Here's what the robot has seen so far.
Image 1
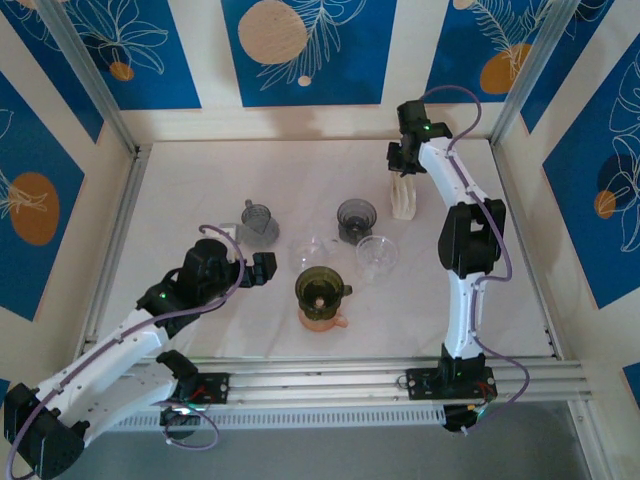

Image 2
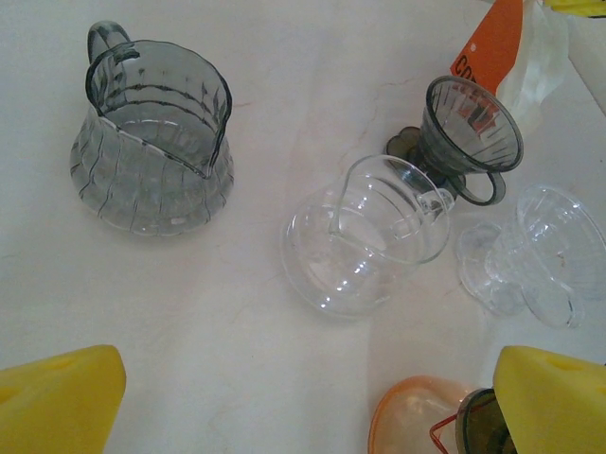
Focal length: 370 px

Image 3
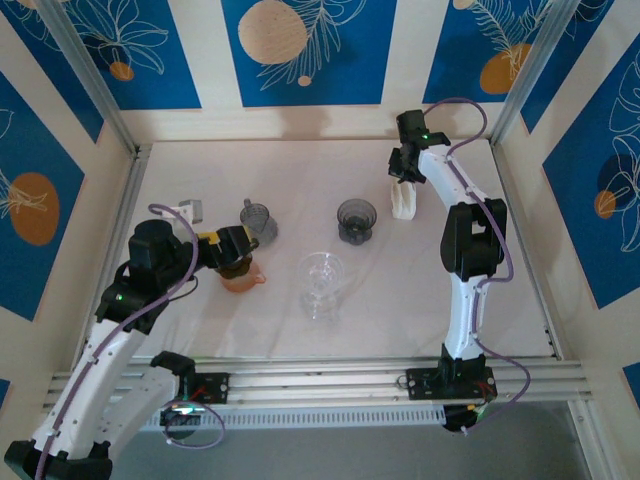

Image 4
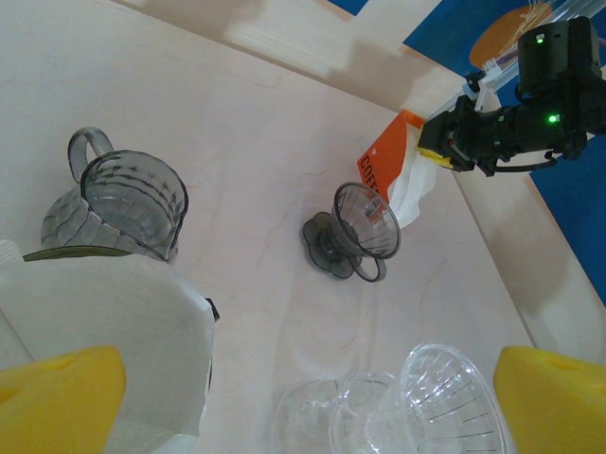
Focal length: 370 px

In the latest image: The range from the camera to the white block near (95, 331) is 178 mm.
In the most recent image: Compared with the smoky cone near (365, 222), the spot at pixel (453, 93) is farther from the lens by 377 mm.
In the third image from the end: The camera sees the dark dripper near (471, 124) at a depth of 372 mm.
